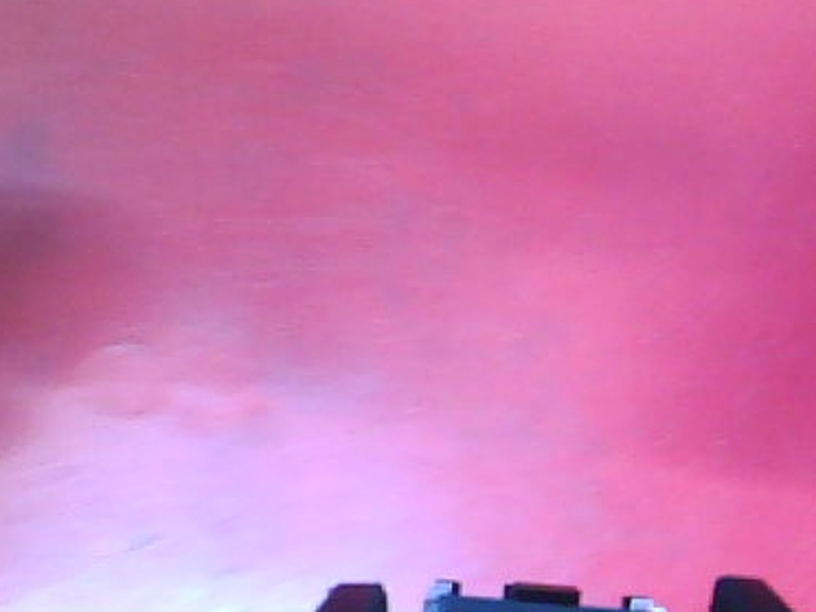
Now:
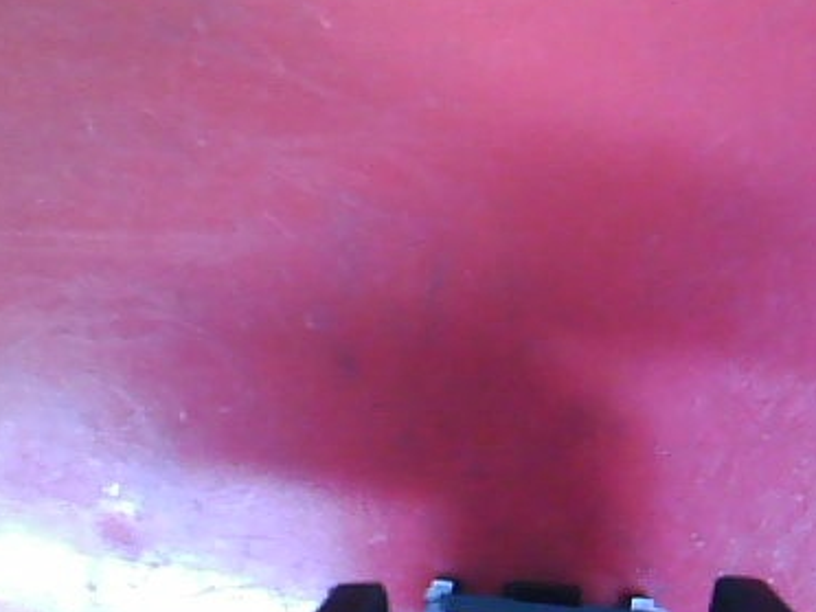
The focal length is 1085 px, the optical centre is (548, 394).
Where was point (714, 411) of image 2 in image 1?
[629, 329]
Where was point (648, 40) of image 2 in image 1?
[582, 95]
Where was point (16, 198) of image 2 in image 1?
[203, 198]
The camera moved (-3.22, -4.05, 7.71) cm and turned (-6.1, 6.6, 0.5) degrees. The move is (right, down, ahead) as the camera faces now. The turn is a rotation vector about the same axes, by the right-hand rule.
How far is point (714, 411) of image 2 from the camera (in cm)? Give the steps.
Match in image 1: (629, 329)
Lens distortion: small
Corrected for the turn = (629, 329) rotated by (6.1, -6.6, -0.5) degrees = (503, 212)
Disparity in x = 503 − 714 = -211 px
Pixels from centre = 503 − 548 = -45 px
Depth = (focal length × move right − pixels from centre × move ahead) ÷ disparity = (1085 × (-3.22) − (-45) × 7.71) ÷ (-211) = (-3493.7 − (-346.95)) ÷ (-211) = -3146.75 ÷ (-211) = 14.9 cm
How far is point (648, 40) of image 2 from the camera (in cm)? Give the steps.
Match in image 1: (582, 95)
Lens distortion: small
Corrected for the turn = (582, 95) rotated by (6.1, -6.6, -0.5) degrees = (452, -35)
Disparity in x = 452 − 648 = -196 px
Pixels from centre = 452 − 548 = -96 px
Depth = (focal length × move right − pixels from centre × move ahead) ÷ disparity = (1085 × (-3.22) − (-96) × 7.71) ÷ (-196) = (-3493.7 − (-740.16)) ÷ (-196) = -2753.54 ÷ (-196) = 14.0 cm
